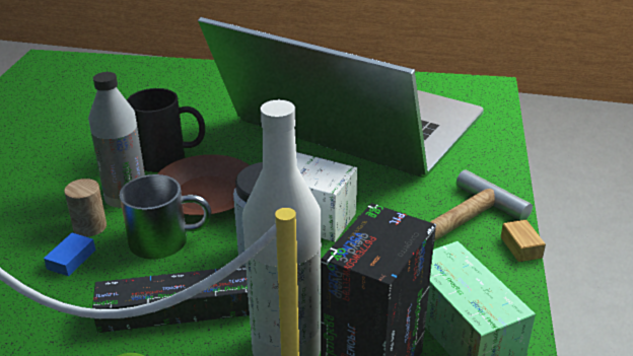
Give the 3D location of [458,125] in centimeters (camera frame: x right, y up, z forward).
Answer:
(22.7, 8.5, 121.1)

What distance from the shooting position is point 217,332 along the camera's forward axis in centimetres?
84.7

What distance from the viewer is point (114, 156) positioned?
3.277ft

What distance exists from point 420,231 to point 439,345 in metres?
0.183

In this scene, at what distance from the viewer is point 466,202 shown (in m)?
1.012

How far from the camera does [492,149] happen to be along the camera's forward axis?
1.171m

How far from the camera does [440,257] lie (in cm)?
84.9

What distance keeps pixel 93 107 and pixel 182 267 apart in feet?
0.800

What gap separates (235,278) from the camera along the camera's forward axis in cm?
86.7

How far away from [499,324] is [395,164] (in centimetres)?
39.9

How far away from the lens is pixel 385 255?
0.683 m

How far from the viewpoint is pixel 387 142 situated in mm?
1082

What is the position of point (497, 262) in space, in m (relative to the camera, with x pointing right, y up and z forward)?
(0.228, -0.106, 0.948)

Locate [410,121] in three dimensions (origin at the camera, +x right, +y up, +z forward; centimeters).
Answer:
(12.6, 7.7, 101.3)

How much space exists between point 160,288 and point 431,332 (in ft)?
1.022

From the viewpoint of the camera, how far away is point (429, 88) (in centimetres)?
134.3
